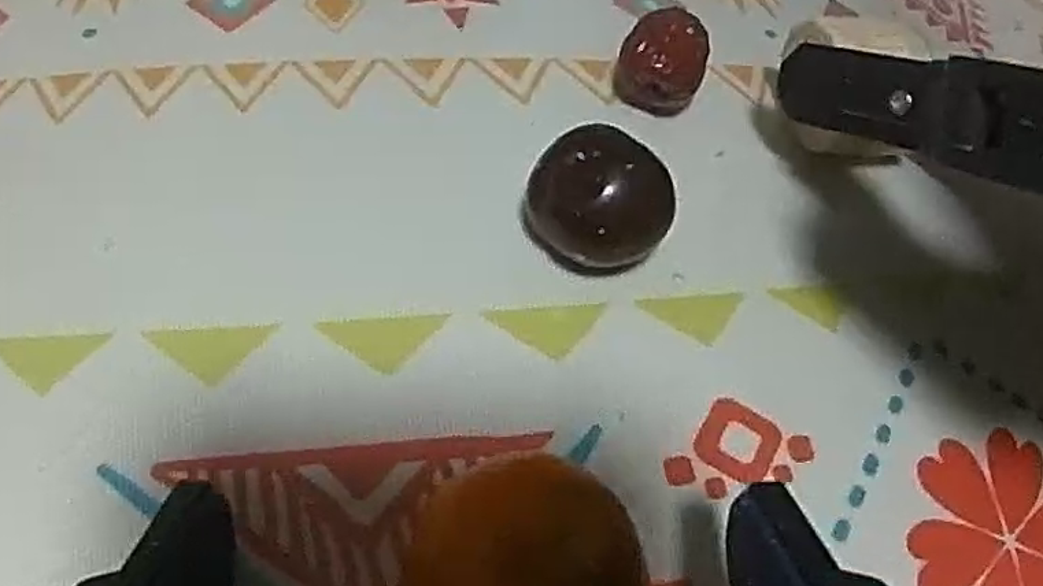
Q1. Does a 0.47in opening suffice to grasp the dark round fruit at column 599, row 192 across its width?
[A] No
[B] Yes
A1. A

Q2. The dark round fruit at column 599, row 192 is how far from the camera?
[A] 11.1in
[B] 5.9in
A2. B

